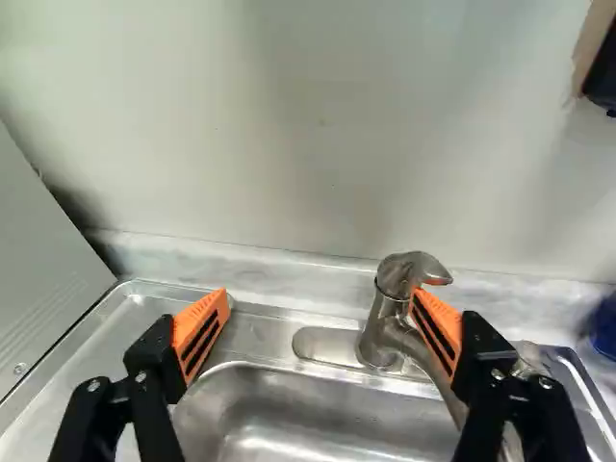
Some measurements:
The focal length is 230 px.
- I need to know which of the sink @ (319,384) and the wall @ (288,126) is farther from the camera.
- The sink.
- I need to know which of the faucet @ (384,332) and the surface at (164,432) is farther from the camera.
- The faucet @ (384,332).
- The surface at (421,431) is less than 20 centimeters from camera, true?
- No.
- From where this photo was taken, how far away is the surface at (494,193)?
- 28.2 centimeters.
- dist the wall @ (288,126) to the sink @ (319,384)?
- 35.9 centimeters.
